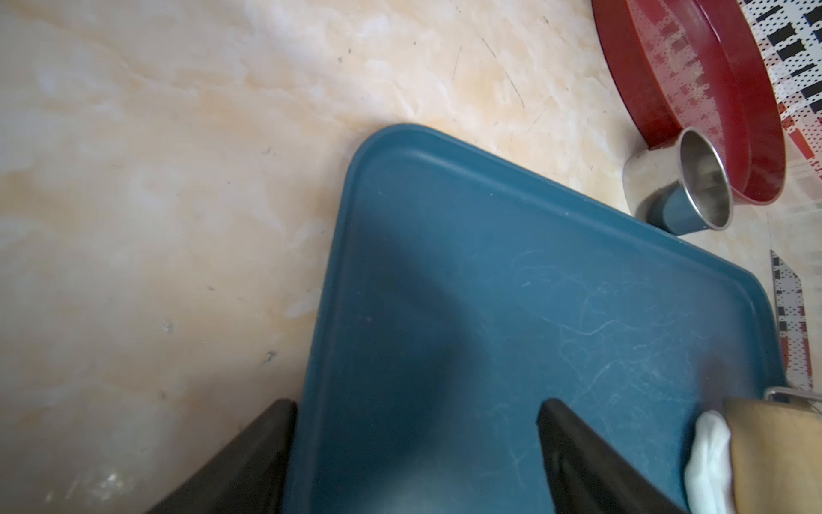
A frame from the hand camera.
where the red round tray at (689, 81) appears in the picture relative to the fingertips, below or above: above
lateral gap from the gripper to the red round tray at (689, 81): right: 29.0 centimeters
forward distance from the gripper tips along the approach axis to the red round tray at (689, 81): 28.6 centimeters
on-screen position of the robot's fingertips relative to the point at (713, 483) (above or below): above
